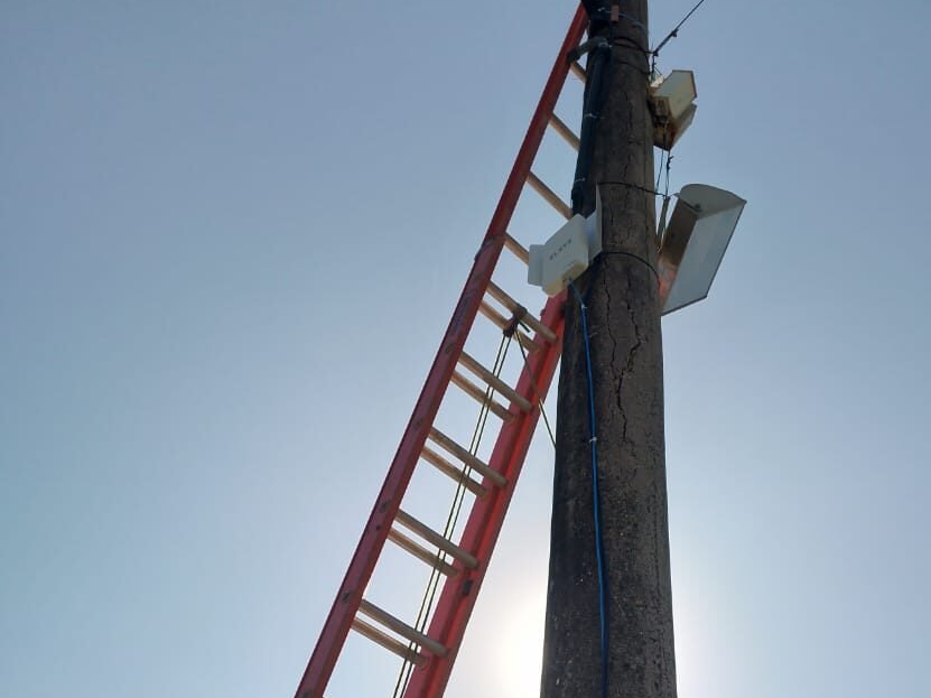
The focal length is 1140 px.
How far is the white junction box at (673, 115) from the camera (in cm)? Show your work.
Edges: (670, 71), (670, 152)
Physical size: about 32.1 cm
Size in the image = 152 - 71 = 81 px
Depth = focal length * physical size / size in the image = 1140 * 32.1 / 81 = 451.8 cm
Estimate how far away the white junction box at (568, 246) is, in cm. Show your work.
Edges: (598, 196), (547, 296)
Physical size: about 35.9 cm
Size in the image = sqrt((598 - 547)^2 + (296 - 196)^2) = 112 px
Depth = focal length * physical size / size in the image = 1140 * 35.9 / 112 = 365.4 cm
